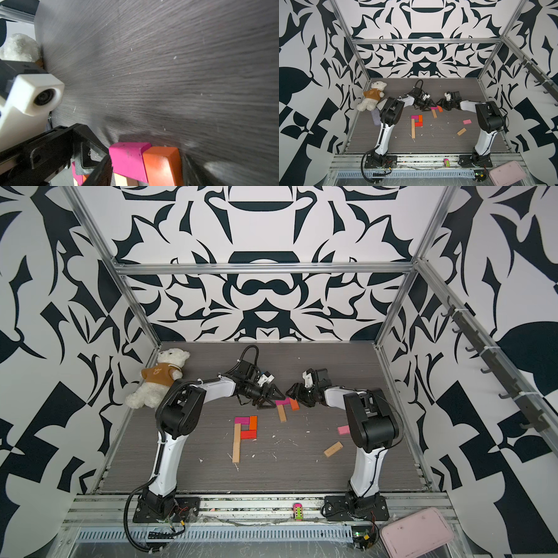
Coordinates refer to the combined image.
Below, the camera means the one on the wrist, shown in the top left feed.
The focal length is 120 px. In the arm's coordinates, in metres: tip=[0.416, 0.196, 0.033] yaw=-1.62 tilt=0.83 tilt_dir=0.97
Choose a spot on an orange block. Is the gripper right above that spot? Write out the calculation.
Orange block: pixel (162, 169)
Where the gripper would land: (153, 158)
Error right in the picture ≈ 0.009 m
Error up in the picture ≈ -0.005 m
Picture right, in the arm's axes = (cos(yaw), sin(yaw)) = (cos(-1.62), sin(-1.62)) = (-0.049, -0.999)
Picture up, in the arm's axes = (-sin(yaw), cos(yaw)) = (0.999, -0.049)
Move = error right × picture right + error up × picture up = 0.009 × (-0.049, -0.999) + (-0.005) × (0.999, -0.049) = (-0.005, -0.009) m
Target = tip + move = (0.416, 0.196) + (-0.005, -0.009) = (0.411, 0.187) m
Length of the move = √((-0.005)² + (-0.009)²) = 0.010 m
Lined up (within 0.02 m)? 0.010 < 0.02, so yes
